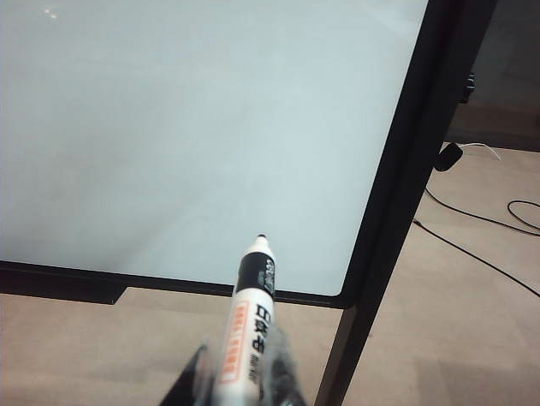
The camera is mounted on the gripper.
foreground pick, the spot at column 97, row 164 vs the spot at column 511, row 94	the spot at column 97, row 164
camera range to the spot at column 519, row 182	90 inches
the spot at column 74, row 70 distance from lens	11 inches
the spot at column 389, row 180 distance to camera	12 inches
